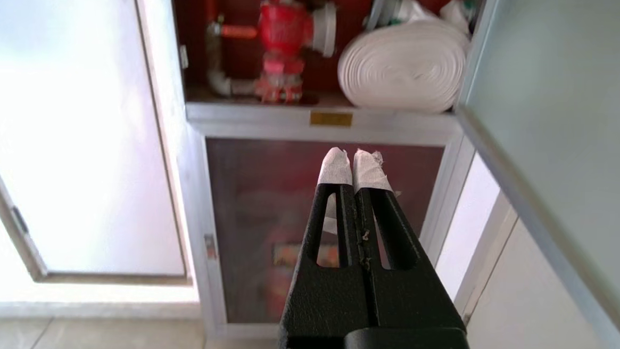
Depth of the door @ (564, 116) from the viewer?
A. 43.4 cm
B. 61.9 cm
A
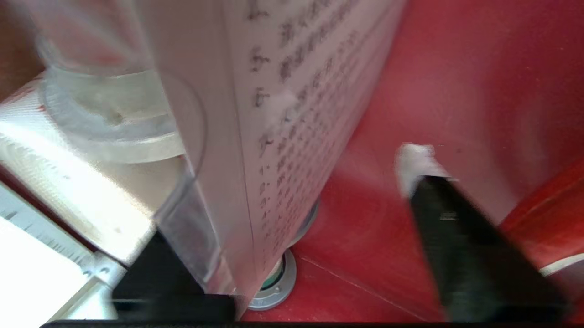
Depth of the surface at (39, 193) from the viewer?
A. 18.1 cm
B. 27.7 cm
B
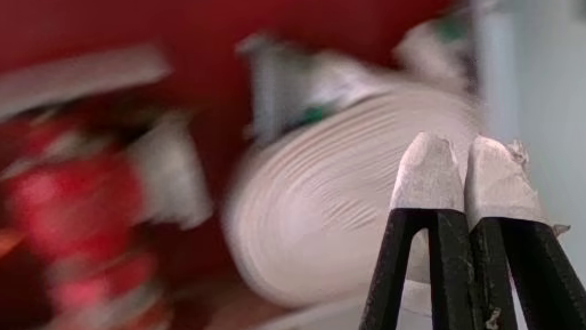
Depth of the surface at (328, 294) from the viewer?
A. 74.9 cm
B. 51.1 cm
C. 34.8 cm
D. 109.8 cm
A
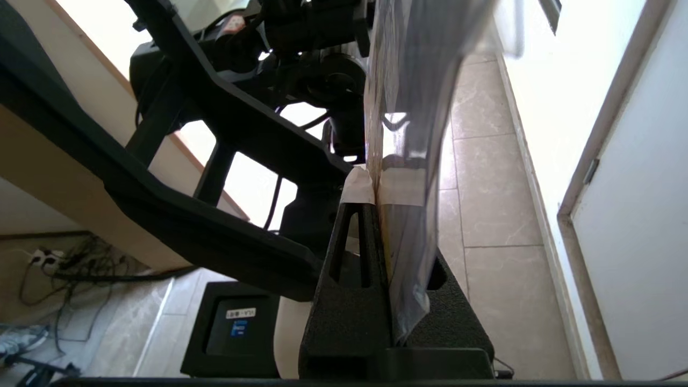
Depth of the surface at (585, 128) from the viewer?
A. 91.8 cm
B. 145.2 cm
A
